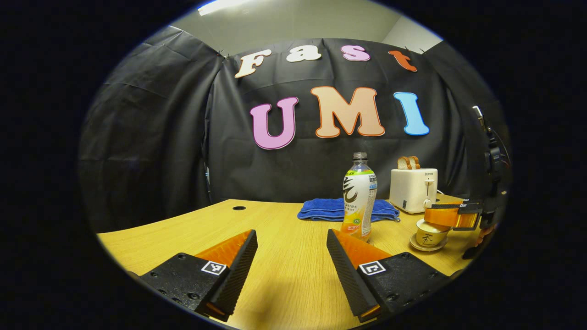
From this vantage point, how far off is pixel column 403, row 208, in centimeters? about 37.1 cm
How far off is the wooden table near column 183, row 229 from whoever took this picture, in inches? about 11.5 in
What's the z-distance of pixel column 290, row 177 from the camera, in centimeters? about 74.0 cm
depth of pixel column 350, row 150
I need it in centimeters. about 65.8 cm
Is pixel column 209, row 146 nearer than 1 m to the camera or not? yes
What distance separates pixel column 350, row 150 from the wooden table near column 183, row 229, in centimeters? about 74.4 cm
